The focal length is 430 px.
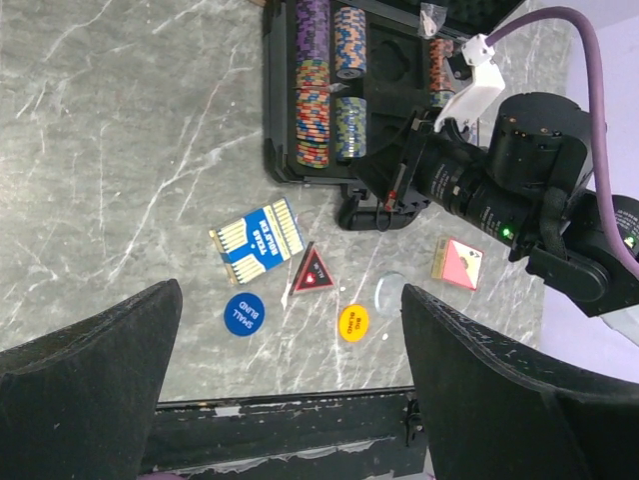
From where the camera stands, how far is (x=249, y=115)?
481mm

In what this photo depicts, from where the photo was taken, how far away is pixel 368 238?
588mm

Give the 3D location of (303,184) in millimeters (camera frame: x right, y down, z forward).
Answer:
(-20, -67, 524)

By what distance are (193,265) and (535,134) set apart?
0.334 meters

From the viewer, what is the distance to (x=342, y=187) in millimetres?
513

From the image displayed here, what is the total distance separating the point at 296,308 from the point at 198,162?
0.206 meters

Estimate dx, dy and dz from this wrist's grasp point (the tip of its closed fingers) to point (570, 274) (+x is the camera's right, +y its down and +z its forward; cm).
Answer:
(19.3, 0.7, 16.7)

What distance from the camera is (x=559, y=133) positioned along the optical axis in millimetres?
292

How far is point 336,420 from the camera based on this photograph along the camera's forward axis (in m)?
0.566

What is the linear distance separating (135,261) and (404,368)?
0.414 m

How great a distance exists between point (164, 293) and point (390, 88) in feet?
1.537

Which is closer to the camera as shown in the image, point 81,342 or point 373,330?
point 81,342

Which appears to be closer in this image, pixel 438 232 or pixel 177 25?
pixel 177 25

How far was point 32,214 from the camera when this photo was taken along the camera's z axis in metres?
0.364

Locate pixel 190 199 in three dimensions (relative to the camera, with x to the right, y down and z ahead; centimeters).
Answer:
(-13.5, -4.2, 44.5)

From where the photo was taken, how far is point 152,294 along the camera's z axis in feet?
0.407

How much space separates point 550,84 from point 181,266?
0.796 metres

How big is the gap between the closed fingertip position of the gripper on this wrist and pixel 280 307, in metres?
0.369

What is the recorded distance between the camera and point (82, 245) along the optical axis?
1.271 ft

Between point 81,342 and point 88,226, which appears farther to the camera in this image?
point 88,226

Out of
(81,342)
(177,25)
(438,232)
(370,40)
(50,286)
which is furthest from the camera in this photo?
(438,232)

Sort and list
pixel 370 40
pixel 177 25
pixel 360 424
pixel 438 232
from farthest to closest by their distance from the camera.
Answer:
1. pixel 438 232
2. pixel 360 424
3. pixel 370 40
4. pixel 177 25

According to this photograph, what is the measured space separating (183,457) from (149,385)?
0.391 metres

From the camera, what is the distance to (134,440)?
109mm

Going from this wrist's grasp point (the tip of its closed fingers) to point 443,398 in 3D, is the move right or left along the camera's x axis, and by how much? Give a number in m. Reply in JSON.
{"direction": "right", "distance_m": 0.040}

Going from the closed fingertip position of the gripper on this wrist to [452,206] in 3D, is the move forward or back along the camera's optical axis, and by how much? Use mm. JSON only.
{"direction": "forward", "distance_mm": 237}

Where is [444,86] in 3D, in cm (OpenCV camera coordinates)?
(16.4, -20.1, 56.9)
